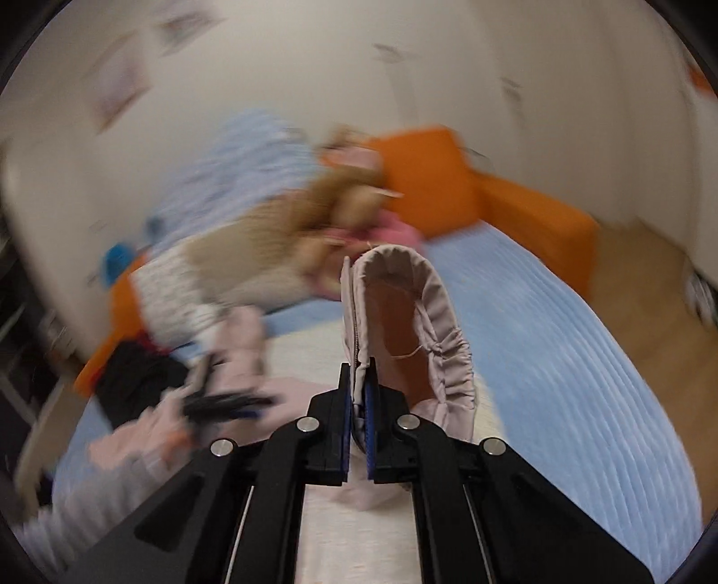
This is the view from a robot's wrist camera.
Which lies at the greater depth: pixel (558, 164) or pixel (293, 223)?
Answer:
Pixel (558, 164).
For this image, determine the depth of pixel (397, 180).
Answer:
0.837 m.
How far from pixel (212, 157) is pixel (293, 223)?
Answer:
0.591 m.
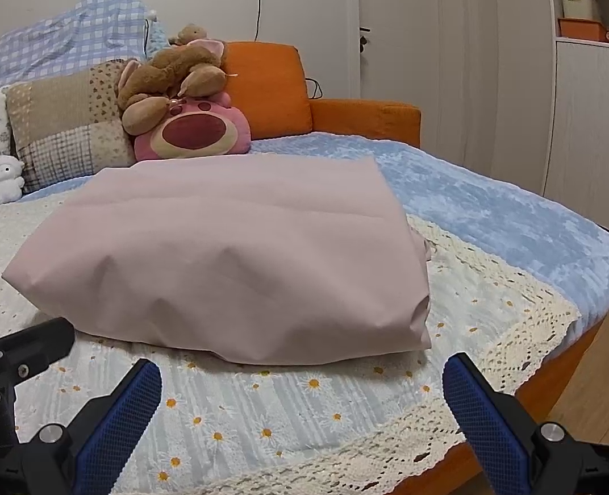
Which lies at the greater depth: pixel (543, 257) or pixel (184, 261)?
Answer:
Pixel (543, 257).
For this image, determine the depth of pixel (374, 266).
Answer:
0.200 m.
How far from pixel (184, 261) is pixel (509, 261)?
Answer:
0.289 m.
